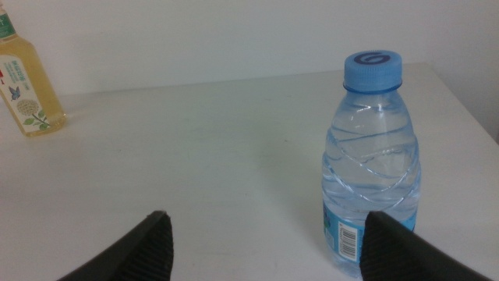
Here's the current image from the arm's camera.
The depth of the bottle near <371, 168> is 8.2 inches.
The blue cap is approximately 1.1 inches in width.
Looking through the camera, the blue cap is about 7.3 inches away.
